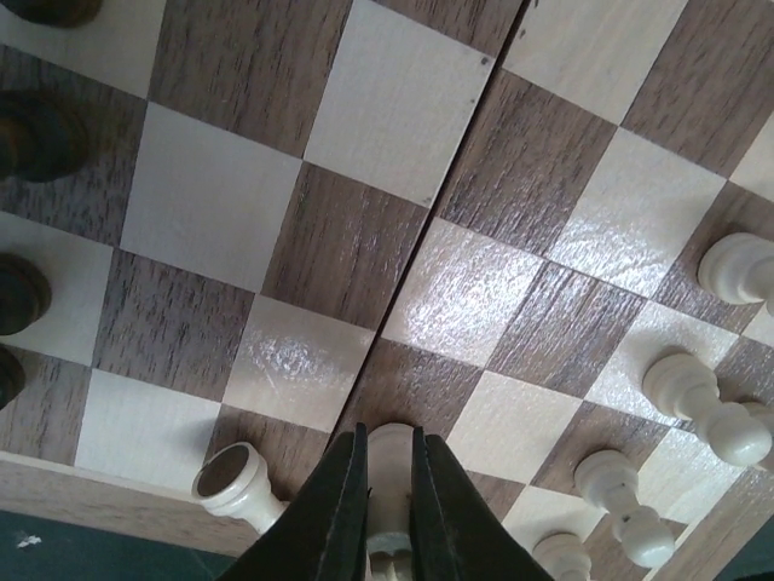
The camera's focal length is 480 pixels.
### Work out how far the gripper fingertips are from the small cream wooden pawn at (738, 266). Use millimetres. Roughly is fine.
~85 millimeters

### Figure out the distance from the fingertips to the square checkered wooden chessboard at (345, 212). Use millimetres. Roughly is fine.
~51 millimeters

